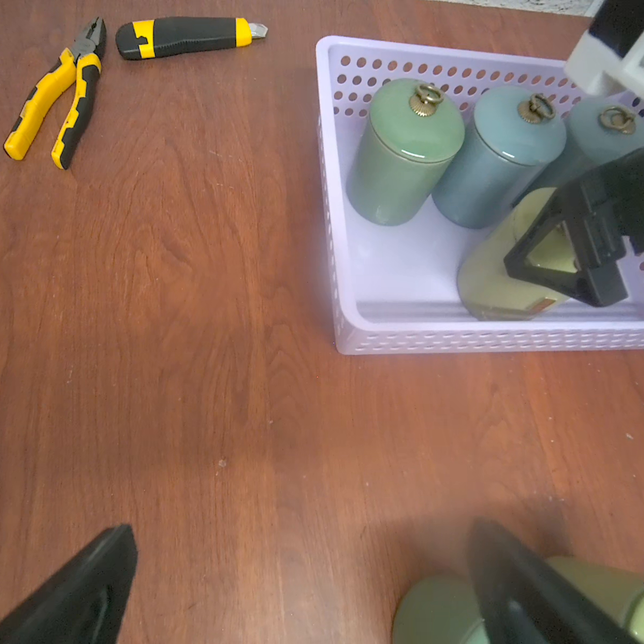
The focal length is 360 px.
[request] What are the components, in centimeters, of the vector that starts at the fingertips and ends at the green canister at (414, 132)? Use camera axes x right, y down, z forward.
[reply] (8.4, -19.3, 18.3)
